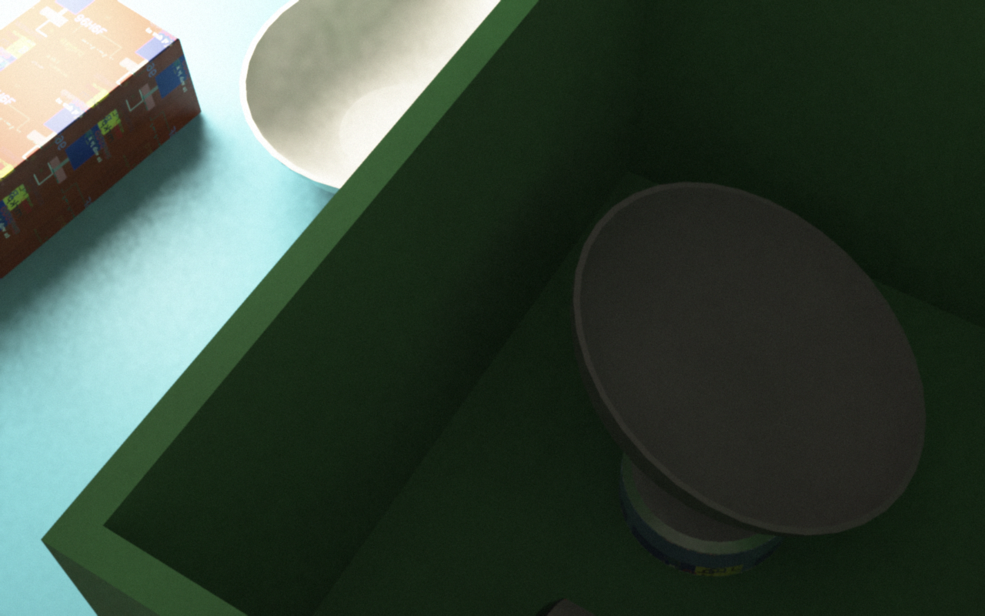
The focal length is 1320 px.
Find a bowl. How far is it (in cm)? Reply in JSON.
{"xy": [746, 361], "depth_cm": 63.6}
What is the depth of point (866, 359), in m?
0.64
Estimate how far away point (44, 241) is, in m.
0.74
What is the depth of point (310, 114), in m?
0.78
